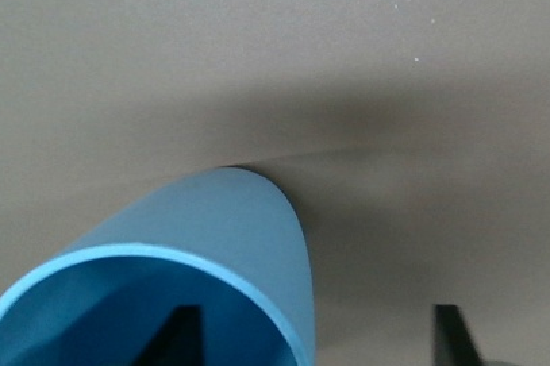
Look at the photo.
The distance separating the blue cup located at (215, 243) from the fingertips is 2 inches.
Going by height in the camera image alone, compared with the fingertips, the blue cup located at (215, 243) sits higher.
